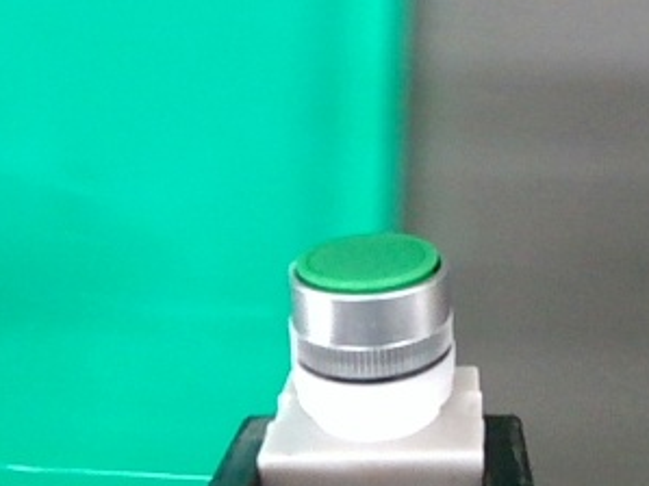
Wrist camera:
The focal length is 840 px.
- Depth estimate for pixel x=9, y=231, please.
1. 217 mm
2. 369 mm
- 2
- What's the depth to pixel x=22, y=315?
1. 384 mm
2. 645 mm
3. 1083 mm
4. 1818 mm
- 1
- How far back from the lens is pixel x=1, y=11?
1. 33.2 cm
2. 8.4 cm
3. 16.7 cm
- 1
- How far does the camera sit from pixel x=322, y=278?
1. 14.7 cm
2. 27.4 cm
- 1
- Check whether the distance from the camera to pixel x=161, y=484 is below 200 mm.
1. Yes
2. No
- 2
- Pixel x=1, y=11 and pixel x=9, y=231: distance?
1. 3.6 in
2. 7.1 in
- 1
